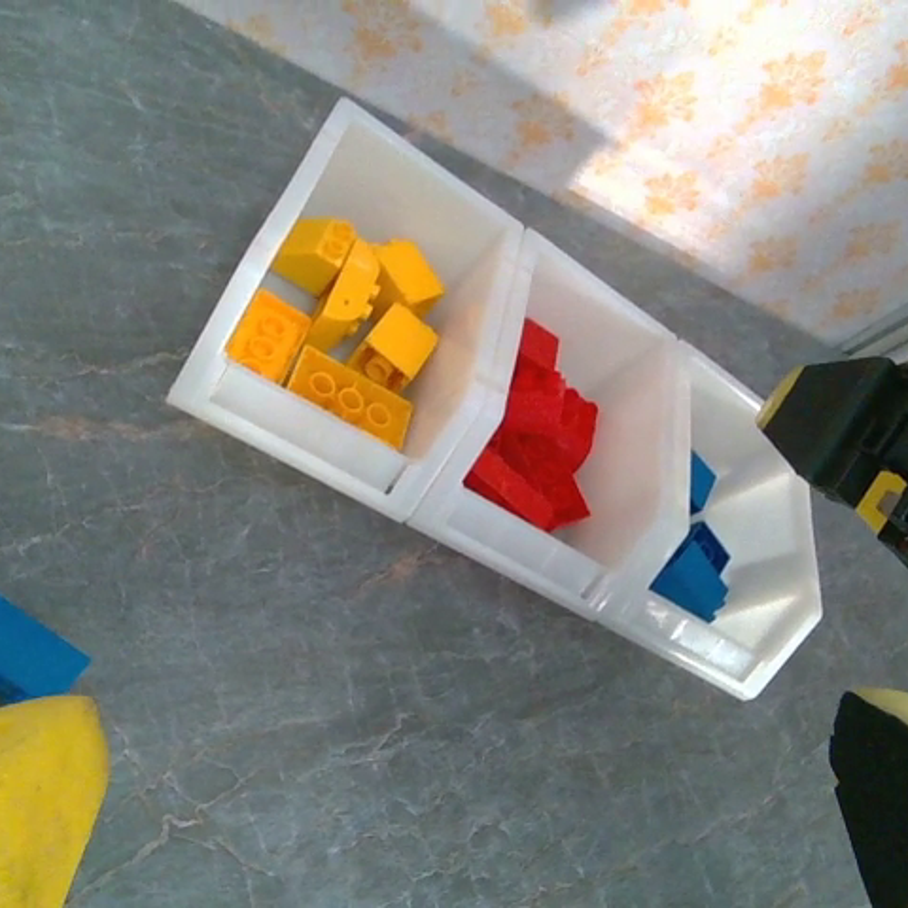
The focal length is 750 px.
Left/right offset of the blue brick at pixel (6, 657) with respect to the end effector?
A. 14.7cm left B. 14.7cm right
A. 14.7cm left
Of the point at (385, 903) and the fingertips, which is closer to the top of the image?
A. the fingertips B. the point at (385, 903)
A. the fingertips
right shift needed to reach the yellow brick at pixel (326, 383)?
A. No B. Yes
A. No
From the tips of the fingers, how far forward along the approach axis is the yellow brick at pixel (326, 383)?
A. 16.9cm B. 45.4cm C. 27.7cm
C. 27.7cm
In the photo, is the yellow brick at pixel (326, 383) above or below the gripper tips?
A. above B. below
A. above
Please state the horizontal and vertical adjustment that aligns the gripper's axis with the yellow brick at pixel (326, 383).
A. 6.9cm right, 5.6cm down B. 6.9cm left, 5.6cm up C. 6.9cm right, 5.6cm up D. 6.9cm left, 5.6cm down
D. 6.9cm left, 5.6cm down
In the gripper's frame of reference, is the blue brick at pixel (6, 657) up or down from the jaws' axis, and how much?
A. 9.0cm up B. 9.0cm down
B. 9.0cm down
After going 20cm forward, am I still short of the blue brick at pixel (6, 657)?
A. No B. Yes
A. No
